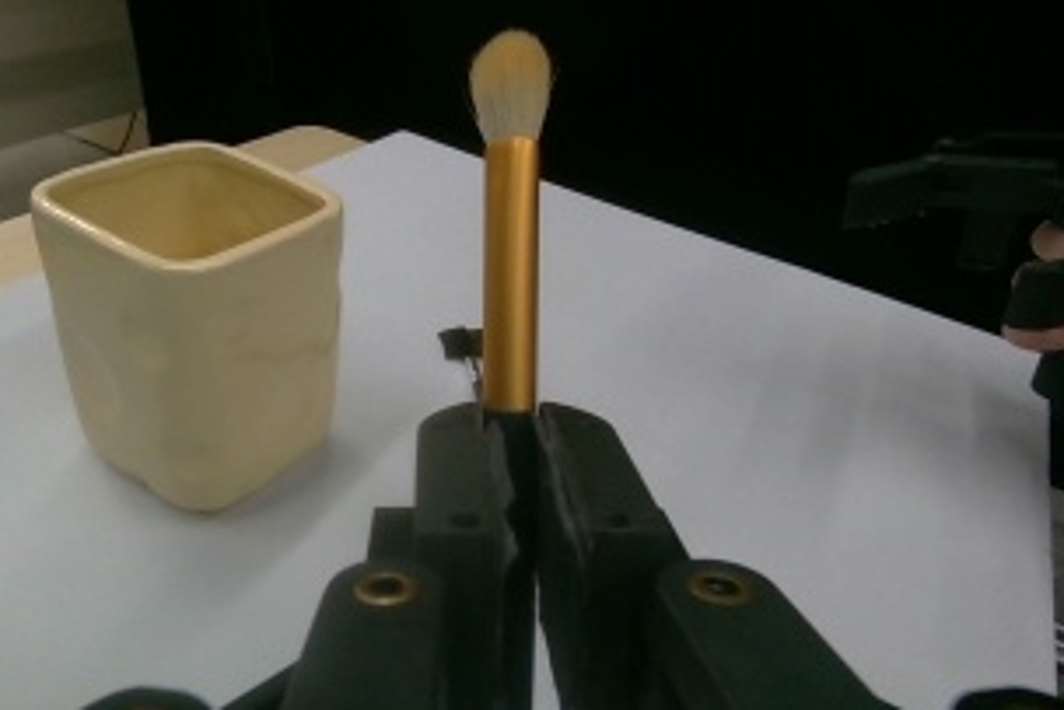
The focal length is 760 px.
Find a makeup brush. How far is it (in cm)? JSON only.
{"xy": [509, 264], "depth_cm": 9.0}
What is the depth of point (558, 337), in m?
0.42
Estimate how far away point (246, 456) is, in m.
0.28
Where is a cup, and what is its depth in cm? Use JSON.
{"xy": [187, 316], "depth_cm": 22.7}
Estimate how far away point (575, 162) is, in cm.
100.1
